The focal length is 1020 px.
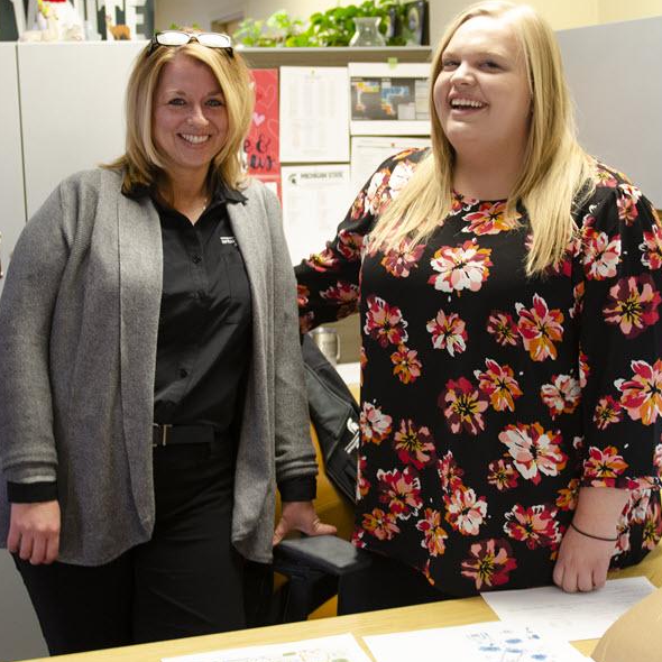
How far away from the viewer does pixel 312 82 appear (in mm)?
3157

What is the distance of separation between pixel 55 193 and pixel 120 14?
50.9 inches

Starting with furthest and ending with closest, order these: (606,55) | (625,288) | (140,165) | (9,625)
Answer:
(9,625), (606,55), (140,165), (625,288)

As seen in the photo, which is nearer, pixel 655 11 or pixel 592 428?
pixel 592 428

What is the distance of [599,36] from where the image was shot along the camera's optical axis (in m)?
2.47

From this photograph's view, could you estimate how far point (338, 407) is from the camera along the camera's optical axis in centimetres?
214

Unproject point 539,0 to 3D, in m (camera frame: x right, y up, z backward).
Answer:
(0.63, 1.01, -3.10)

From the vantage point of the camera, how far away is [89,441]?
1.75 metres

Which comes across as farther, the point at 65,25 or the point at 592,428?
the point at 65,25

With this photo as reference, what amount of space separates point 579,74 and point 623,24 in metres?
0.21

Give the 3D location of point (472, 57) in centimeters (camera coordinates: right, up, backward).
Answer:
(23, 44, -164)

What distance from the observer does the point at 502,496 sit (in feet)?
5.42

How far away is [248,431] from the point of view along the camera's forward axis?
1.86 metres

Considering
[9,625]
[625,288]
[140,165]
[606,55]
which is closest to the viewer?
[625,288]

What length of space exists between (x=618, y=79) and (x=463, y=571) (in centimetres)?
133

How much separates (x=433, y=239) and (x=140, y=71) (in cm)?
61

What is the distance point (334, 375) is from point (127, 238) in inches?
23.2

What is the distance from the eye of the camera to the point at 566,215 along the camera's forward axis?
5.18ft

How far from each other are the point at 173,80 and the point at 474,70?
0.54 meters

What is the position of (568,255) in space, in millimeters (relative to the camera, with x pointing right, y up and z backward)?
(367, 117, -1571)

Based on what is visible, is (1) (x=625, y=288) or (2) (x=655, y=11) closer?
(1) (x=625, y=288)

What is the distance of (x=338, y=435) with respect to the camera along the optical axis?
6.99ft

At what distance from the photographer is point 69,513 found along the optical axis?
5.91 feet
